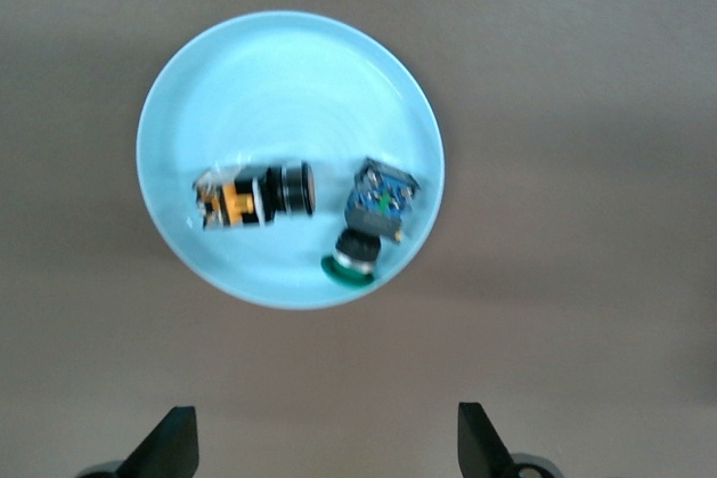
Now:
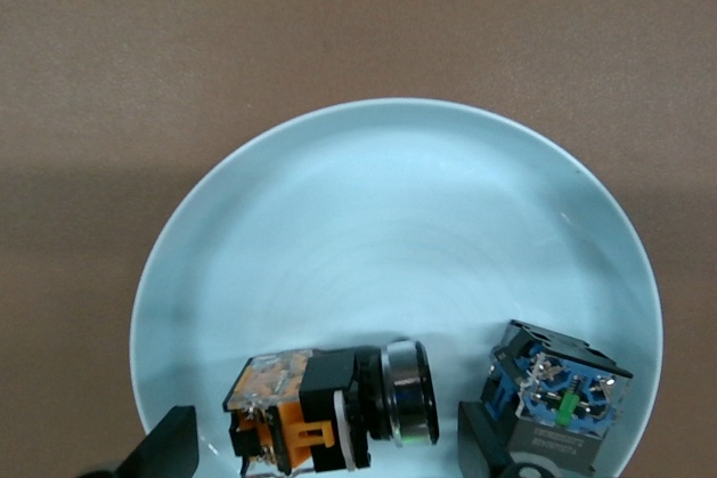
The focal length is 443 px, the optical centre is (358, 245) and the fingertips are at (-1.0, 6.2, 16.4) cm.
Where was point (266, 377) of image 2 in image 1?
[217, 173]
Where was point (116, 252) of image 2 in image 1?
[122, 94]
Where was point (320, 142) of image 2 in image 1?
[251, 34]
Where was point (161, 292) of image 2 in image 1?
[153, 123]
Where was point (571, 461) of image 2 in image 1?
[384, 233]
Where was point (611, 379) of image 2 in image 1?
[409, 189]
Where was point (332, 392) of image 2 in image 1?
[252, 178]
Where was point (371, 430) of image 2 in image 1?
[276, 208]
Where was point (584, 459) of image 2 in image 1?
[391, 233]
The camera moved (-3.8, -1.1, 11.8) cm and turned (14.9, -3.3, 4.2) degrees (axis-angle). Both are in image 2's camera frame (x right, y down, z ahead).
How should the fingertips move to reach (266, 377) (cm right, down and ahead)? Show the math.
Match in image 1: (217, 173)
Lens distortion: small
Without the rotation = (217, 173) rotated by (-14.9, 3.3, -4.2) degrees = (245, 299)
Parallax in y = 299 − 377 = -78 px
Pixels from centre = 299 − 245 = 54 px
Depth = (focal length × move down − pixels from centre × move ahead) / parallax = (443 × (-1.1) − 54 × 11.8) / (-78) = (-487.3 − 637.2) / (-78) = -1124.5 / (-78) = 14.4 cm
Right of the camera = (x − centre x) × depth / focal length = (266 − 358) × 14.4 / 443 = -3.0 cm
Down from the camera = (y − centre y) × depth / focal length = (377 − 245) × 14.4 / 443 = 4.3 cm
From the fingertips = (right, down, depth) − fingertips = (-3.0, 4.3, 14.4) − (-1.0, 6.2, 16.4) = (-2.0, -1.9, -2.0) cm
Between the fingers? no
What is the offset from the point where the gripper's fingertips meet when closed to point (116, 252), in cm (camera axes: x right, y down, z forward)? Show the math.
Match in image 1: (122, 94)
Lens distortion: small
Without the rotation = (122, 94) rotated by (-14.9, 3.3, -4.2) degrees = (158, 232)
Parallax in x = 158 − 116 = 42 px
Pixels from centre = 158 − 358 = -200 px
Depth = (focal length × move right − pixels from centre × move ahead) / parallax = (443 × (-3.8) − (-200) × 11.8) / 42 = (-1683.4 − (-2360)) / 42 = 676.6 / 42 = 16.1 cm
Right of the camera = (x − centre x) × depth / focal length = (116 − 358) × 16.1 / 443 = -8.8 cm
Down from the camera = (y − centre y) × depth / focal length = (252 − 245) × 16.1 / 443 = 0.3 cm
From the fingertips = (right, down, depth) − fingertips = (-8.8, 0.3, 16.1) − (-1.0, 6.2, 16.4) = (-7.8, -5.9, -0.3) cm
Between the fingers? no
